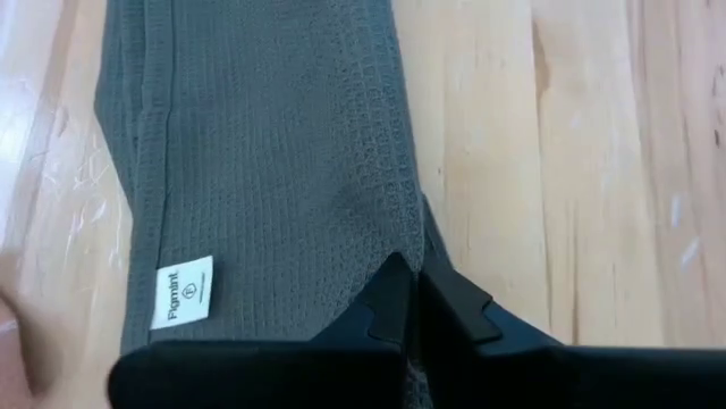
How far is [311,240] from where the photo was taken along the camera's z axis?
0.519 ft

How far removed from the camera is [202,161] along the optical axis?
18.5cm

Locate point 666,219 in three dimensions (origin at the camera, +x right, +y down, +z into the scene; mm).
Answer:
(129, 5, 157)

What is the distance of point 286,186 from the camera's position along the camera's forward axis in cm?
16.9

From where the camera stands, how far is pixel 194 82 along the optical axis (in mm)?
196

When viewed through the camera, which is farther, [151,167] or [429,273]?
[151,167]

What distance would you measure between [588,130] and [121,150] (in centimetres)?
23.6

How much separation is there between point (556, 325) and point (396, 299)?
11.4 centimetres

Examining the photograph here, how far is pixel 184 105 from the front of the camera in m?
0.194

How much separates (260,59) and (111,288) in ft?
0.454

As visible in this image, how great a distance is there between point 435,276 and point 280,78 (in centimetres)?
13.7

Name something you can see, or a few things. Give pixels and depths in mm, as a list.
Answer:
- small white label (183, 291): 173 mm

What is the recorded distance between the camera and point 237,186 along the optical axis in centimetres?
17.7

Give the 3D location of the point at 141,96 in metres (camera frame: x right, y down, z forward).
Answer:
(-0.124, -0.062, 0.200)

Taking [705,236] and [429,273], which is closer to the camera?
[429,273]

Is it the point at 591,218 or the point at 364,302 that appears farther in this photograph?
the point at 591,218

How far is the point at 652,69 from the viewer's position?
0.555ft

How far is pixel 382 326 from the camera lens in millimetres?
64
